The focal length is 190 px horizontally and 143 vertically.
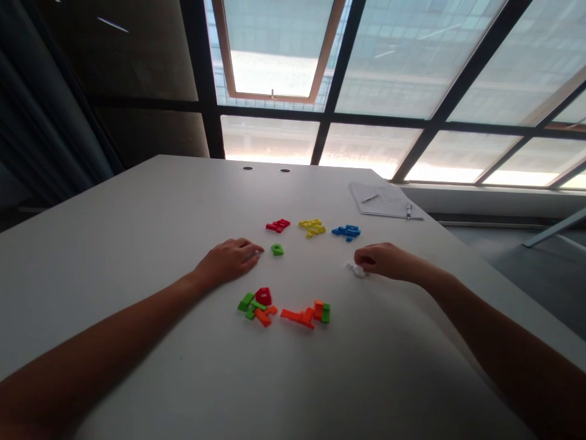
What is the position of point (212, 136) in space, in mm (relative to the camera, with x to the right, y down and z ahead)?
(-610, -839, 1384)

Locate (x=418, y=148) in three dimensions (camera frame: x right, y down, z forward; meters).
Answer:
(1.018, -0.784, 1.647)

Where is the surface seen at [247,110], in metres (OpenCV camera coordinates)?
(-0.319, -1.008, 1.300)

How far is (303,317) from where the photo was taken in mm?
328

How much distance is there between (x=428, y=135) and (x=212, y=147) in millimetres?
1675

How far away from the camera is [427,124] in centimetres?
150.4

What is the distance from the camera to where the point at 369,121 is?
1.46 meters

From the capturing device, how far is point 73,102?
1.02m

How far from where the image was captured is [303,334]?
12.61 inches

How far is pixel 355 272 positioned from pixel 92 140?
1.92 m

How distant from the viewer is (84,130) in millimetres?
1146

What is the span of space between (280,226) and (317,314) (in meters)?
0.30

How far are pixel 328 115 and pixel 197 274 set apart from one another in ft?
5.02

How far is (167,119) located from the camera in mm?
1233

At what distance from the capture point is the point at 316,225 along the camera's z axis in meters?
0.58

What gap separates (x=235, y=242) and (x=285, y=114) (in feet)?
4.67

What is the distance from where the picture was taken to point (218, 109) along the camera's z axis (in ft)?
4.12
